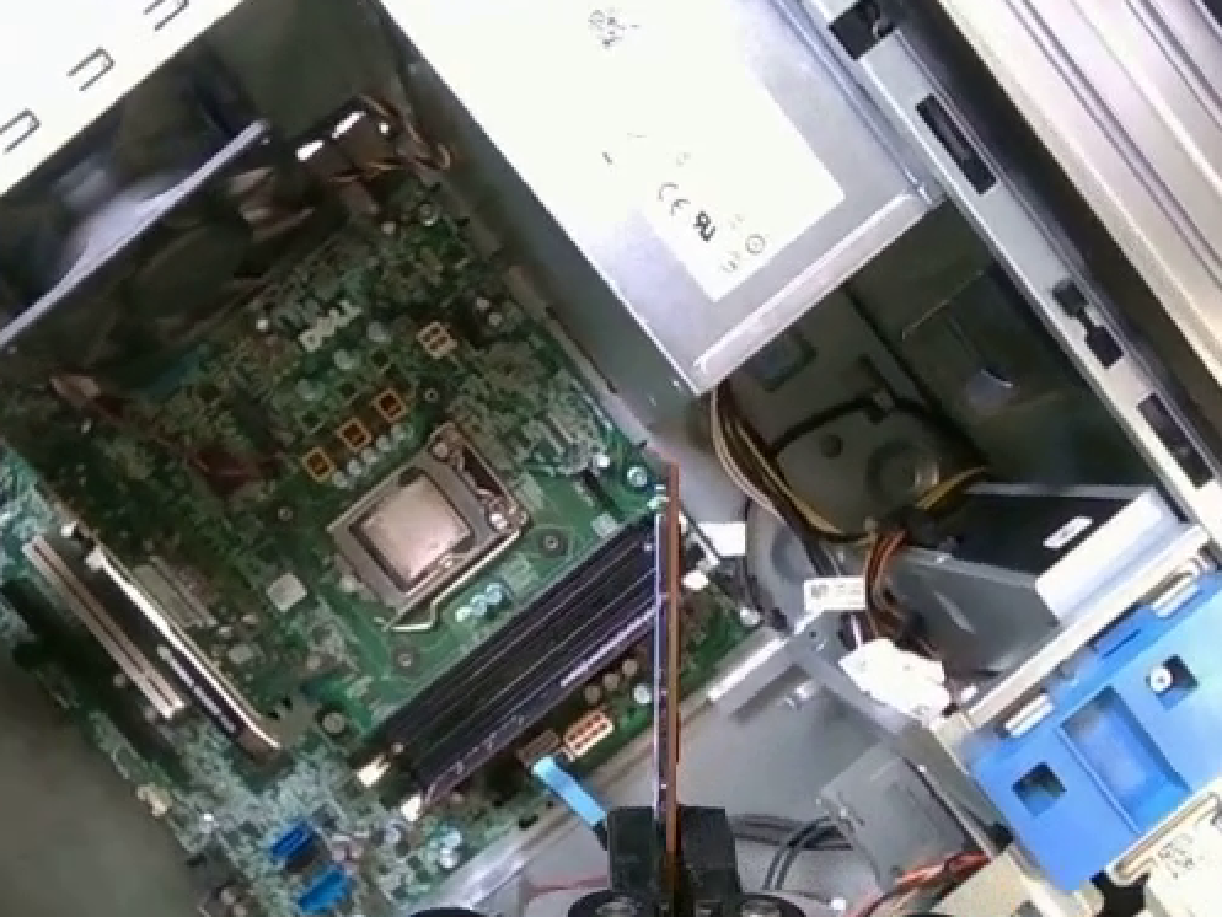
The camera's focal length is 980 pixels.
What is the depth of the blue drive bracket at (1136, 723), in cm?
24.0
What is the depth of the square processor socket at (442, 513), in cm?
38.7
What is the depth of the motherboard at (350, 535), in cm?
39.5
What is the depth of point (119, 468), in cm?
36.9
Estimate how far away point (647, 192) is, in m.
0.242
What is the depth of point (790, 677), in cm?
41.3
